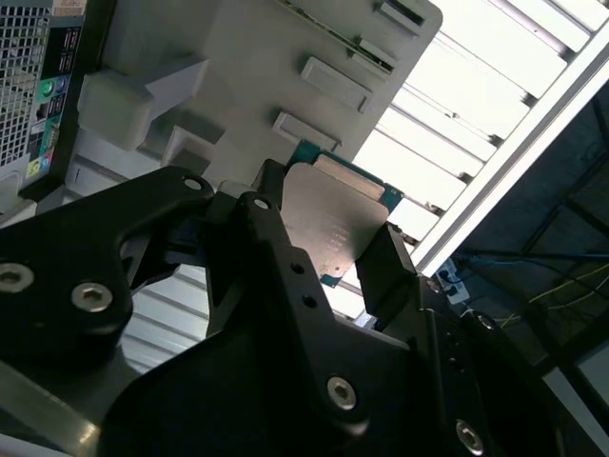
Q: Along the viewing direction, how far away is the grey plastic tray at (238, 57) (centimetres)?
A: 29.1 centimetres
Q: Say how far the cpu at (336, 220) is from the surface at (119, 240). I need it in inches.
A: 3.3 inches
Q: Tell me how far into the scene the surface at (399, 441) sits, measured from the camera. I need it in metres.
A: 0.066 metres
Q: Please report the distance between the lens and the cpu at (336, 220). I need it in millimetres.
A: 143 millimetres
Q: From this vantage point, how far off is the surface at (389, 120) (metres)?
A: 0.319 metres
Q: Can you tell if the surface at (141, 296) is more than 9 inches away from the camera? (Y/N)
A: Y
